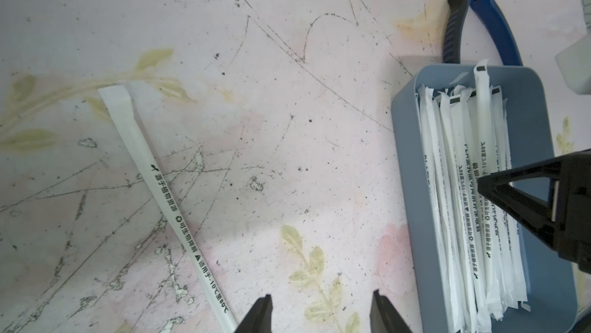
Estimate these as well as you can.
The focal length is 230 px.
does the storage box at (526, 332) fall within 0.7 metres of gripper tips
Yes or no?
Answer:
yes
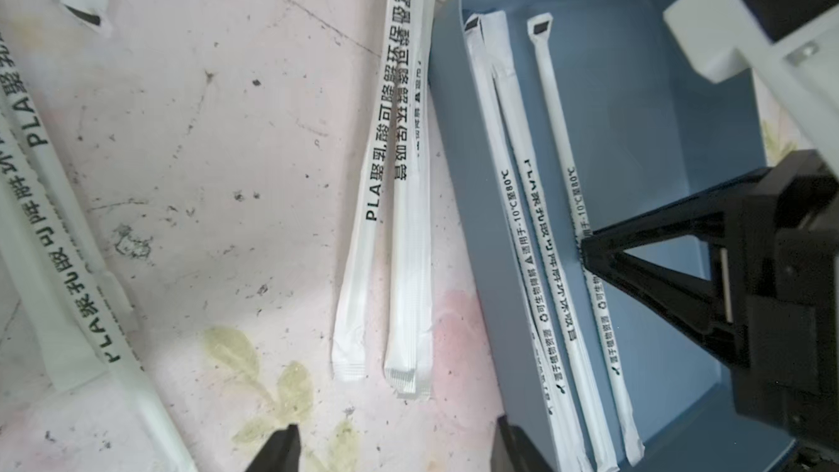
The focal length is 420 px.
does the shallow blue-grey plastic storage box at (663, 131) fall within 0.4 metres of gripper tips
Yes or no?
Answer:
yes
